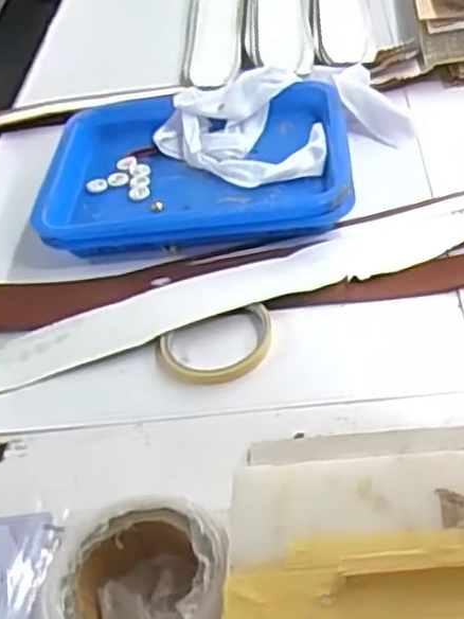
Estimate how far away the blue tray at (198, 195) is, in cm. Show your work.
Edges: (39, 190), (350, 155)
Physical size ≈ 30.9 cm
Size in pixels = √((350 − 39)² + (190 − 155)²) = 313 px
Focal length ≈ 750 px
Distance = focal length × physical size / size in pixels = 750 × 30.9 / 313 = 74.0 cm
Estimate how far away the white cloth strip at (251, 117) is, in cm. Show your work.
Edges: (160, 151), (398, 106)
Physical size ≈ 24.8 cm
Size in pixels = √((398 − 160)² + (151 − 106)²) = 242 px
Distance = focal length × physical size / size in pixels = 750 × 24.8 / 242 = 76.9 cm
